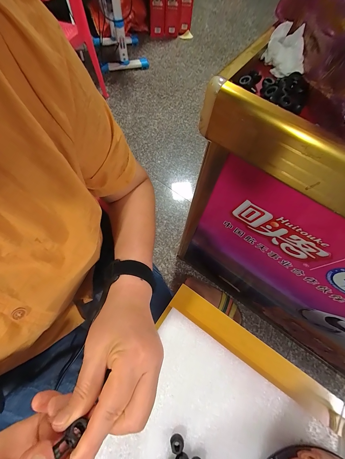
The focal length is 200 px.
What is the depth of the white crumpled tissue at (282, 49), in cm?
25.2
